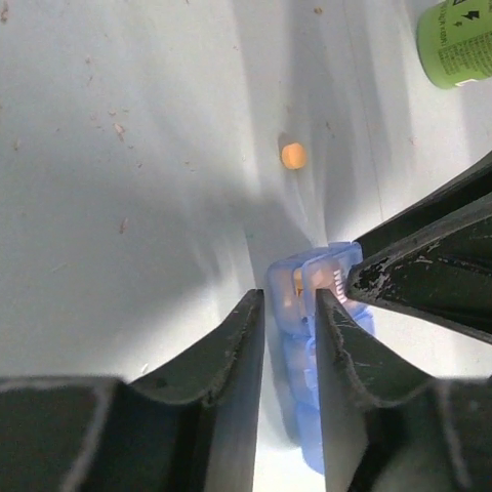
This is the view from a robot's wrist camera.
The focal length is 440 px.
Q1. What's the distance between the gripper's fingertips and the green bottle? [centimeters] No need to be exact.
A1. 19 centimetres

